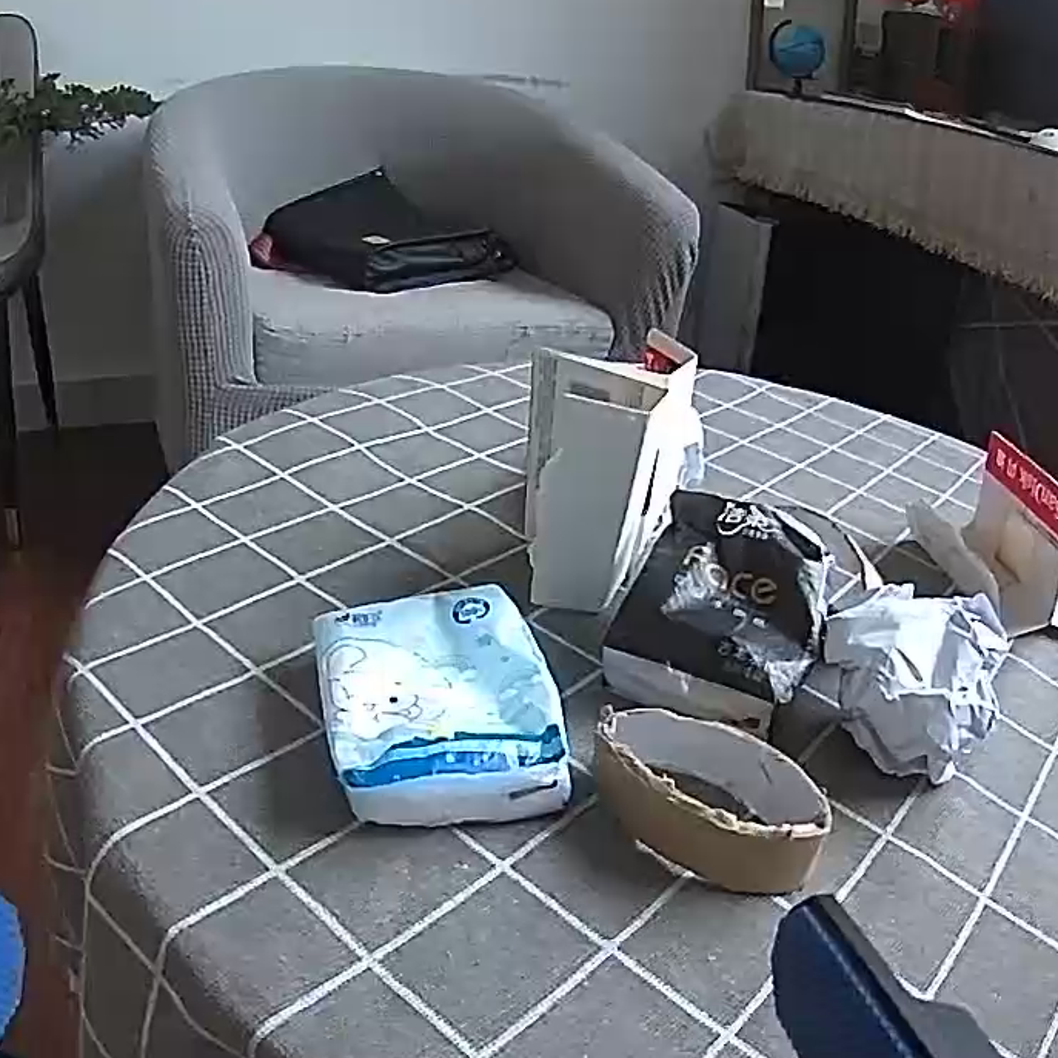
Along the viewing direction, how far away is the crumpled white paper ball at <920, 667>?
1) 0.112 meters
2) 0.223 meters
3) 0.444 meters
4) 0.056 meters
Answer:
2) 0.223 meters
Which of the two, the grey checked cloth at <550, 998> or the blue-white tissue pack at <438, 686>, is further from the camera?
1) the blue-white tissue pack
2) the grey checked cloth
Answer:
1) the blue-white tissue pack
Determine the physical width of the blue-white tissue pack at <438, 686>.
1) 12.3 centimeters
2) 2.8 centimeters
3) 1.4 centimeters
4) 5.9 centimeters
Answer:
4) 5.9 centimeters
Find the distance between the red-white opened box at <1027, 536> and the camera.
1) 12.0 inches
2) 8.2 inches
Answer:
1) 12.0 inches
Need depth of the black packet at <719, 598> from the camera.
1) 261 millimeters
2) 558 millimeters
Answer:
1) 261 millimeters
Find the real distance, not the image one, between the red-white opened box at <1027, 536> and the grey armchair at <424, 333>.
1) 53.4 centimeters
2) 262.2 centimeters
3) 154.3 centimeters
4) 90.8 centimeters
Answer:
4) 90.8 centimeters
